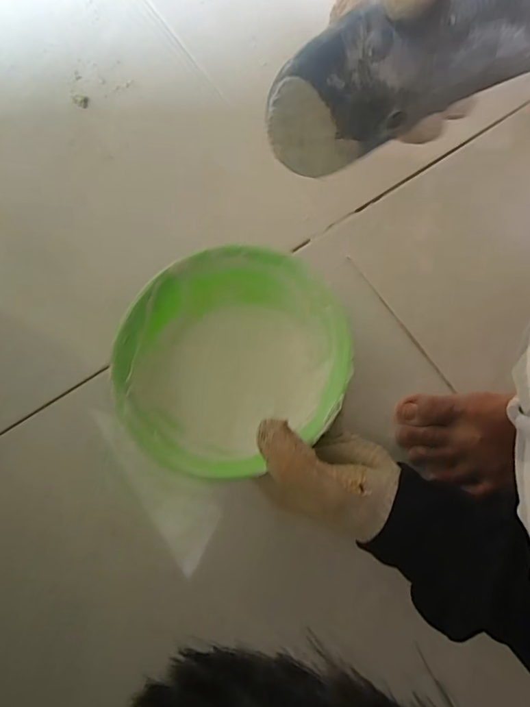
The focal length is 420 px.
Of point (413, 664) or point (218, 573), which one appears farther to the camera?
point (218, 573)

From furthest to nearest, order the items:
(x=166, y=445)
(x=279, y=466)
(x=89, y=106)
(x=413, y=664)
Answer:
(x=89, y=106), (x=413, y=664), (x=166, y=445), (x=279, y=466)

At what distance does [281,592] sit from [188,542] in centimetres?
10.7

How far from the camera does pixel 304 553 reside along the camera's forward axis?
1.422 ft

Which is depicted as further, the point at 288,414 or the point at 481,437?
the point at 481,437

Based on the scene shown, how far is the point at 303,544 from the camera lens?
1.459ft

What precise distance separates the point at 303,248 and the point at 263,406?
186 mm

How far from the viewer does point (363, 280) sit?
1.353ft

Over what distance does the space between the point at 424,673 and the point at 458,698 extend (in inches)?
1.14

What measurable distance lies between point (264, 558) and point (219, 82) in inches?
20.01

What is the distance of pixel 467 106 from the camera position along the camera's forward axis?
0.256 m

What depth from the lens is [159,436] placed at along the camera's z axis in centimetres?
29.0

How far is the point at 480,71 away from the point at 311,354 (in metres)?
0.203

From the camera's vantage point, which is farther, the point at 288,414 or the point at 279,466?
the point at 288,414

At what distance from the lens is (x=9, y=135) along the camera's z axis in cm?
44.3

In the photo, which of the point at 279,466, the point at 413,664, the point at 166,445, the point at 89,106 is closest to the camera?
the point at 279,466

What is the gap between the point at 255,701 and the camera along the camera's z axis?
0.309m

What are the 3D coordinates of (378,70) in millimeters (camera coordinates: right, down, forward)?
(59, -147, 219)

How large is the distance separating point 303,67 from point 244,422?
0.724 feet

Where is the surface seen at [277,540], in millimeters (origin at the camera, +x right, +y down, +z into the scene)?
(13, 198, 445)

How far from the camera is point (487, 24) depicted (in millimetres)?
214

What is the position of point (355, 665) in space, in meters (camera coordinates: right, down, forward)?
(0.074, 0.254, 0.342)

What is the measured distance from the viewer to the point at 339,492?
0.251 m
